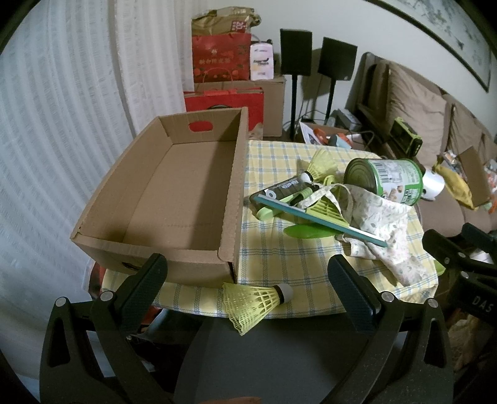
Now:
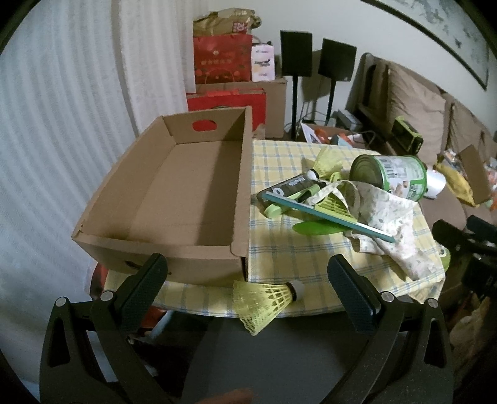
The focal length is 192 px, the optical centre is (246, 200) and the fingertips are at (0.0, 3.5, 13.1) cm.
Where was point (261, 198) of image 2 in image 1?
[253, 200]
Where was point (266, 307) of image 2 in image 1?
[253, 309]
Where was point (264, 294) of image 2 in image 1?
[252, 297]
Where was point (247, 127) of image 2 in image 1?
[242, 129]
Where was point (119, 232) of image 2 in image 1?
[117, 232]
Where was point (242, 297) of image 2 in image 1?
[231, 298]
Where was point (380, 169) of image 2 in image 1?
[374, 174]
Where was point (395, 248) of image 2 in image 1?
[387, 253]
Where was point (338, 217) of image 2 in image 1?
[330, 220]
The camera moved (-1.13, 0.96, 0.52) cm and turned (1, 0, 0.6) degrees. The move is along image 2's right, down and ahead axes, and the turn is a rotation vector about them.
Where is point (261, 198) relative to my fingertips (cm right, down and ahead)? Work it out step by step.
Match in image 1: (253, 200)
Lens distortion: small
Corrected for the turn = (253, 200) rotated by (-1, 0, -0.6) degrees = (253, 203)
Parallax in x = 253 − 261 = -8 px, too small to triangulate
Estimated depth ≈ 30.1 cm
Right of the camera = (x − centre x) × depth ÷ focal length = (261 − 246) × 30.1 ÷ 192 = 2.4 cm
Down from the camera = (y − centre y) × depth ÷ focal length = (198 − 200) × 30.1 ÷ 192 = -0.3 cm
From the fingertips = (right, down, depth) − fingertips = (2.4, -0.3, 30.1) − (0.0, 3.5, 13.1) = (2.4, -3.8, 17.0) cm
Between the fingers? no
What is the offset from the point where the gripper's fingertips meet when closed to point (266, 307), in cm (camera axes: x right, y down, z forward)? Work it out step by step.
Match in image 1: (253, 309)
Lens distortion: too large to triangulate
Estimated depth ≈ 17.0 cm
Right of the camera ≈ 2.0 cm
Down from the camera ≈ 10.7 cm
From the fingertips = (right, down, depth) − fingertips = (2.0, 10.7, 17.0) − (0.0, 3.5, 13.1) = (2.0, 7.2, 3.9) cm
Between the fingers? no
